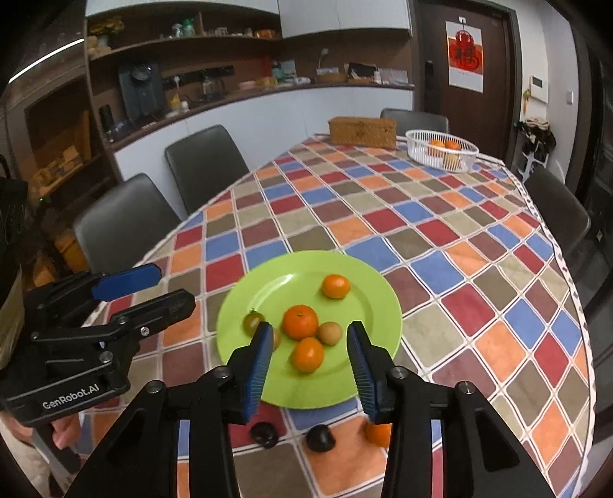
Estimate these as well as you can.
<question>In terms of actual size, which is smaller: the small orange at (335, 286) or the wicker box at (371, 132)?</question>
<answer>The small orange</answer>
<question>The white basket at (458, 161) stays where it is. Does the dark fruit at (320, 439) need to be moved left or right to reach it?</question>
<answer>Right</answer>
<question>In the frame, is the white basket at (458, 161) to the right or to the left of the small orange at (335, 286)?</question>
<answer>Right</answer>
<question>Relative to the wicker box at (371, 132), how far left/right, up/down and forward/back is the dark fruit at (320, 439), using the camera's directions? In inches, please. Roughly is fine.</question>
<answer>Left: 8 inches, down: 25 inches, back: 23 inches</answer>
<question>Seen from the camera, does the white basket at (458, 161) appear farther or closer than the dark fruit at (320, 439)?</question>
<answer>Farther</answer>
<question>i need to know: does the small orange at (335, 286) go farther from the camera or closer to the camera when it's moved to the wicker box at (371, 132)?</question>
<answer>Farther</answer>
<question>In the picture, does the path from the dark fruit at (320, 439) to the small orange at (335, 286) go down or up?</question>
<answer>Up</answer>
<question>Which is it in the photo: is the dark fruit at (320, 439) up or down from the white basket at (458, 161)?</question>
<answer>Down</answer>
